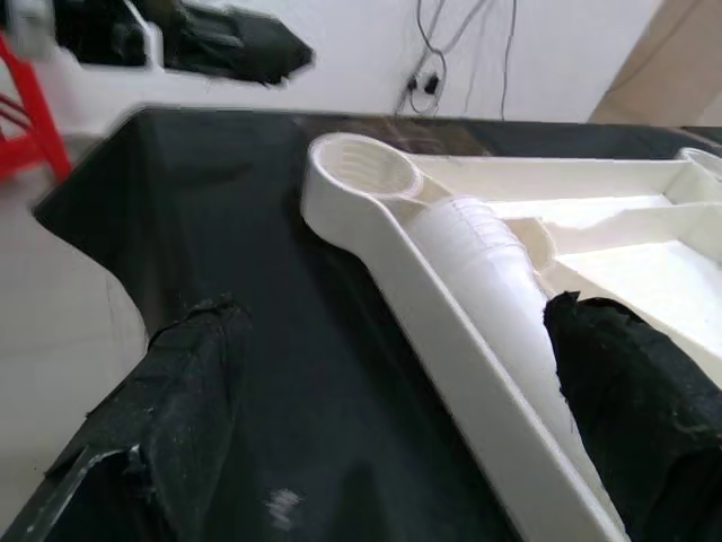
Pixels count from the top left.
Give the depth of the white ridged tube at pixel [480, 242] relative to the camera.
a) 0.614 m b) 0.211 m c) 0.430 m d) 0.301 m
b
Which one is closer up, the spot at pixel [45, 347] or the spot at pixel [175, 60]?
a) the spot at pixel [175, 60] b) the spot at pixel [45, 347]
a
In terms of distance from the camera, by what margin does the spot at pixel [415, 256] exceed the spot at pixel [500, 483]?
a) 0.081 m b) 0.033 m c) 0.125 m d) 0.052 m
b
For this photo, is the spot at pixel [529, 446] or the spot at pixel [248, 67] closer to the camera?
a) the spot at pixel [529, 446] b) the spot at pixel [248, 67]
a
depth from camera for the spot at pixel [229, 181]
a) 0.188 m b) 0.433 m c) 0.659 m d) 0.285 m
d
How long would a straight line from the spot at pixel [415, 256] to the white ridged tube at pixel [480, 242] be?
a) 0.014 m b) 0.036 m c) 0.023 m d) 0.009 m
b
